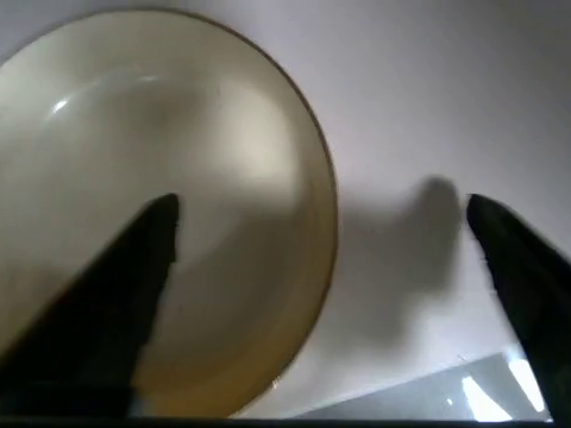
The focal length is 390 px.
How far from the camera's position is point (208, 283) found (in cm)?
18.3

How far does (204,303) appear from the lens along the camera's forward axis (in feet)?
0.589

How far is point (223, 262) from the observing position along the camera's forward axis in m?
0.185

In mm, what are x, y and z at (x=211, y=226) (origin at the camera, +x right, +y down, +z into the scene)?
(-36, 6, 190)

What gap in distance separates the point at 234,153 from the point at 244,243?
43 mm

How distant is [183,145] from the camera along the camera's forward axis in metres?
0.191

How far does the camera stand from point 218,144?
0.616 ft

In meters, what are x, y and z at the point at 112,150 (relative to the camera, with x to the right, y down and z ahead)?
(-0.084, -0.031, 0.190)

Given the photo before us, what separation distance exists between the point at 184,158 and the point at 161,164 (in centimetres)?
1.2

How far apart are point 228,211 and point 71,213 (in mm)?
76

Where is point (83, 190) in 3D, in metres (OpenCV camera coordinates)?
(-0.098, -0.011, 0.190)

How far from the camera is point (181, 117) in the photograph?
18.5cm

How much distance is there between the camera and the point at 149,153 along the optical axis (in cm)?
19.2

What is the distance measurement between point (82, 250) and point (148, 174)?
0.158 feet

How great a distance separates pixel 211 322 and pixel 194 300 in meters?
0.015

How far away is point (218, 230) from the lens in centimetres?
18.9

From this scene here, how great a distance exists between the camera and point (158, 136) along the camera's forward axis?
0.626ft
